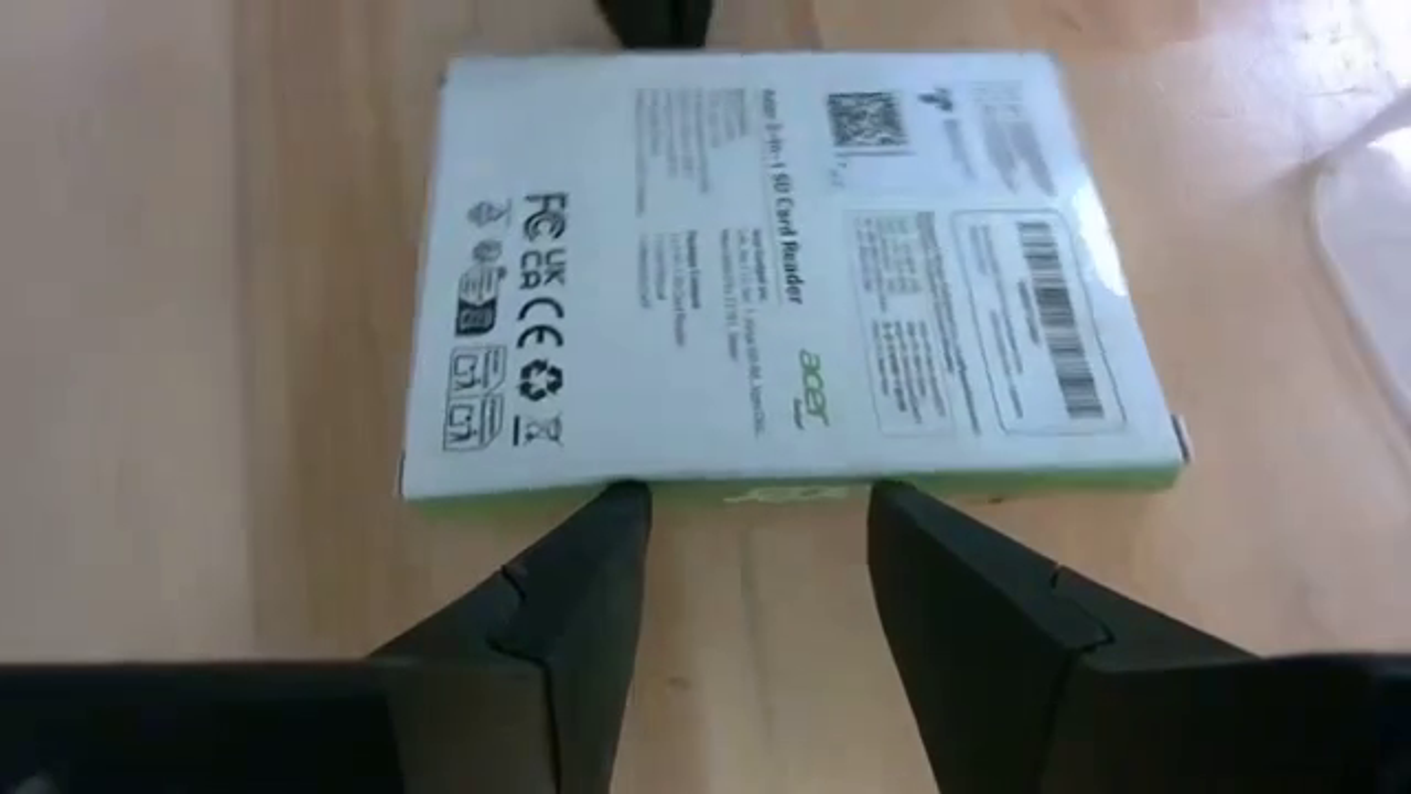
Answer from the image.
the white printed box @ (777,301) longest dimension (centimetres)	12
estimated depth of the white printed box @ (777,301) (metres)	0.12
